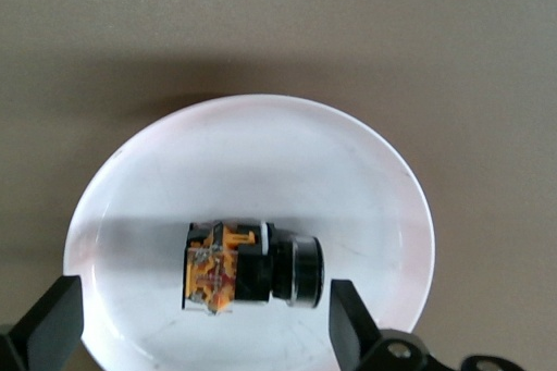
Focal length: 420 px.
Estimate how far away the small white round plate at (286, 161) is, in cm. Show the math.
True size ≈ 18.1 cm
Edge pixels: (66, 244), (433, 244)
Apparent size = 433 − 66 = 367 px
Distance from the camera = focal length × true size ÷ apparent size = 420 × 18.1 ÷ 367 = 20.7 cm
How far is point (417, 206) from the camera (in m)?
0.212
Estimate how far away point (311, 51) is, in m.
0.201
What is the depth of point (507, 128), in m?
0.220
